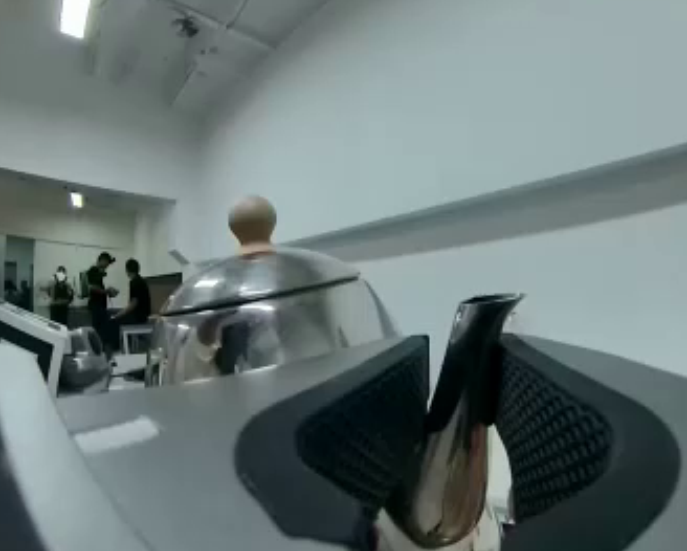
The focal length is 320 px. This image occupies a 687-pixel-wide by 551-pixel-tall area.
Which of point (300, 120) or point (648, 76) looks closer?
point (648, 76)

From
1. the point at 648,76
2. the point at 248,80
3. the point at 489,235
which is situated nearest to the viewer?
the point at 648,76

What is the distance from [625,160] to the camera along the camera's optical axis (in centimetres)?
58.1

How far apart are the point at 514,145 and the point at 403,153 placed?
48.2 centimetres

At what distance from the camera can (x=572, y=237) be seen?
2.790 ft

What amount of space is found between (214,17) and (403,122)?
1.880 metres

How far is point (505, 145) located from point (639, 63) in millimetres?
503

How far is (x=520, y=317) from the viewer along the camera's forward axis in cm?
103.6

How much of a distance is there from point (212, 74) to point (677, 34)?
3370 millimetres

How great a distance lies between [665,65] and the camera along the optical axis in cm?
41.9

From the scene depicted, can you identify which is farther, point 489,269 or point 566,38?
point 489,269

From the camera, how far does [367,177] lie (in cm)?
136.4

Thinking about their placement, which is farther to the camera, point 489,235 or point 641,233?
point 489,235

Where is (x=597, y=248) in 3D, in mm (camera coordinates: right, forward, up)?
(788, 788, 44)

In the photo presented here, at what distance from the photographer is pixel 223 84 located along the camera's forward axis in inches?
110.42

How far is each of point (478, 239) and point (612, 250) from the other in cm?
50.1

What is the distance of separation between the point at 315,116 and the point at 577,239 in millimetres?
1501

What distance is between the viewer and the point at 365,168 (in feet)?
4.509

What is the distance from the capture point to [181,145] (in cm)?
342.6

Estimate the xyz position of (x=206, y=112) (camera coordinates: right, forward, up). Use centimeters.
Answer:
(-162.5, 332.6, 166.4)

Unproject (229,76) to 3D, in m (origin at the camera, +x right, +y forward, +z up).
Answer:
(-1.178, 2.668, 1.712)

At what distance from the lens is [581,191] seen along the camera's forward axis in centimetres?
80.1

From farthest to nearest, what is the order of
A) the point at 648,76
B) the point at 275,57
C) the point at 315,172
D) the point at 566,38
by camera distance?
1. the point at 275,57
2. the point at 315,172
3. the point at 566,38
4. the point at 648,76
